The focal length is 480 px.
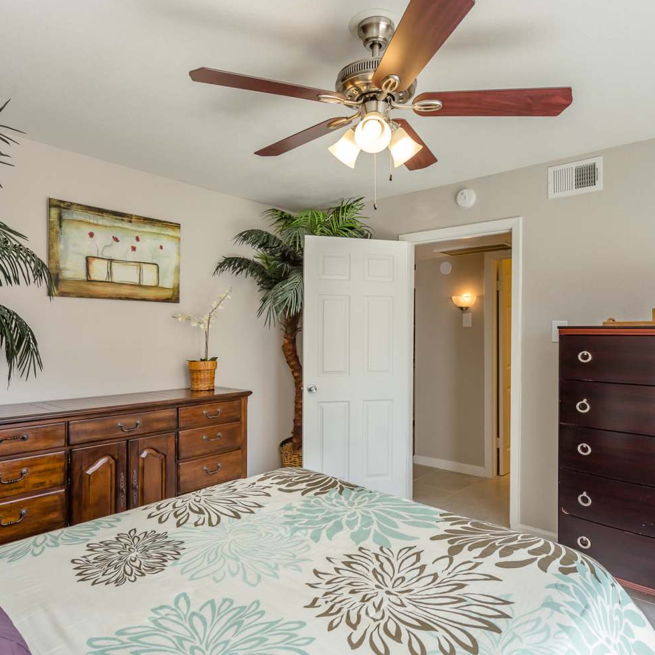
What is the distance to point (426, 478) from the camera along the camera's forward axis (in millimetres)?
4662

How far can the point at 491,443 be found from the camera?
4720 mm

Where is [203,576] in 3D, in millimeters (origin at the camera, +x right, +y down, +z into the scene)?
(-321, 648, 1246)

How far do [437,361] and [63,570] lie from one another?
4.34 meters

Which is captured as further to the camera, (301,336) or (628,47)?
(301,336)

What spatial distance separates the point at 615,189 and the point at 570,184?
0.27 metres

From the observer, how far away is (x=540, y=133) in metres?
2.72

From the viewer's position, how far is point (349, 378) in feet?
12.1

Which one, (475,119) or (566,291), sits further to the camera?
(566,291)

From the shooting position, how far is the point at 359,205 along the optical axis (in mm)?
3939

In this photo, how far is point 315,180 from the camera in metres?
3.57

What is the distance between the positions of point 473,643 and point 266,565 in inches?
22.6

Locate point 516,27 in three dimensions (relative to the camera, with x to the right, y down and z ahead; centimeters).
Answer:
(70, -112, 178)

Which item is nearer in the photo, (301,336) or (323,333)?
(323,333)

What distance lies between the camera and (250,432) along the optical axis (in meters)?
4.06

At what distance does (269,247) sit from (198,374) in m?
1.22

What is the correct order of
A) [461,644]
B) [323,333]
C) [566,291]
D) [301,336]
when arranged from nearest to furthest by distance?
[461,644] < [566,291] < [323,333] < [301,336]

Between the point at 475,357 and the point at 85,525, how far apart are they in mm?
4039

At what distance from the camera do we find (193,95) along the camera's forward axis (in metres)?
2.29

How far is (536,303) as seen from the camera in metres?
3.20

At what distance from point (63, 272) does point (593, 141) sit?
10.9 feet

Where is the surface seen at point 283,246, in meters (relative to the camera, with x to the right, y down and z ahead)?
(-0.36, -0.67, 3.97)

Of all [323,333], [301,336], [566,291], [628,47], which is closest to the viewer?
[628,47]
